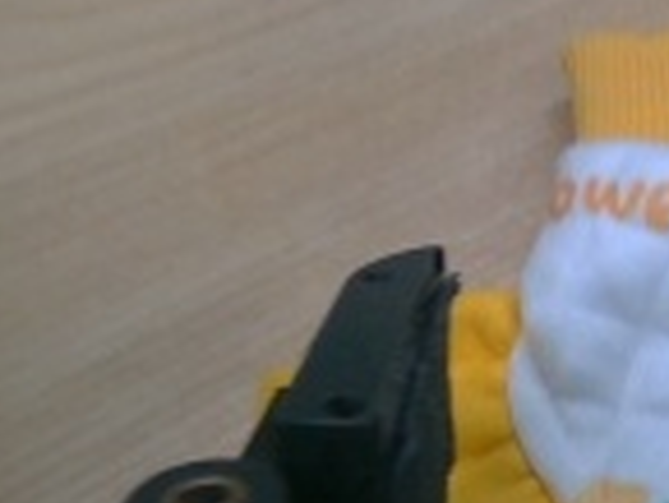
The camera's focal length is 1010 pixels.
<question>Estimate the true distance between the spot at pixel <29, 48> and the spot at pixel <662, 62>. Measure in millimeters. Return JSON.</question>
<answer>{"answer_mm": 104}</answer>
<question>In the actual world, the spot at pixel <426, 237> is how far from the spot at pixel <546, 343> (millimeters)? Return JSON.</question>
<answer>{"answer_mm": 38}</answer>
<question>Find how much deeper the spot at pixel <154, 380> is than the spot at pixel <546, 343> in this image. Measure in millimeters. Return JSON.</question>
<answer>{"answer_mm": 31}</answer>
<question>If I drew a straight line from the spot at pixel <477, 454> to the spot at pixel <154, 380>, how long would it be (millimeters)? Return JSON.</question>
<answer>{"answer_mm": 55}</answer>
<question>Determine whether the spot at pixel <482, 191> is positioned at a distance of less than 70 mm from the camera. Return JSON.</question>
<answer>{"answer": false}</answer>
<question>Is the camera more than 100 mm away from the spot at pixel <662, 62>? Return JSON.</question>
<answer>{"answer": true}</answer>
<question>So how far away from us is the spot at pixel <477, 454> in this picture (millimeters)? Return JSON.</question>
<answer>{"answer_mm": 110}</answer>
